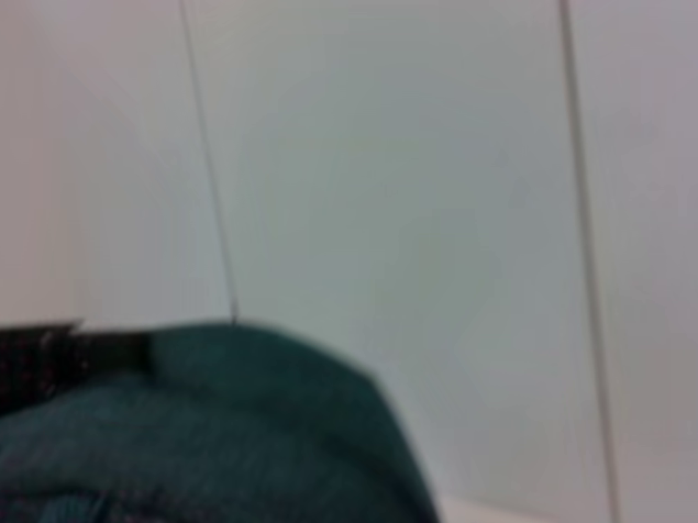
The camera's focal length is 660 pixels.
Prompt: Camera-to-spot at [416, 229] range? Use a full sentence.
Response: In camera coordinates, the spot at [416, 229] has a depth of 19.6in.

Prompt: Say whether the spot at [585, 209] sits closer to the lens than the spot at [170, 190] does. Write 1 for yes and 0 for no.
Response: 1

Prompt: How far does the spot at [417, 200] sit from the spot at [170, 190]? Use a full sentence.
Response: The spot at [417, 200] lies at a distance from the spot at [170, 190] of about 12.9in.

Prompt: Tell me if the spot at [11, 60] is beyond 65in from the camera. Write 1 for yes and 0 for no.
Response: 0

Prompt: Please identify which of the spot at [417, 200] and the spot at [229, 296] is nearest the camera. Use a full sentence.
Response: For the spot at [417, 200] versus the spot at [229, 296], closer to the camera is the spot at [417, 200].

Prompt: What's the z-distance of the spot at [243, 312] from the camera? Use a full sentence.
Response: The spot at [243, 312] appears at a camera distance of 26.0in.

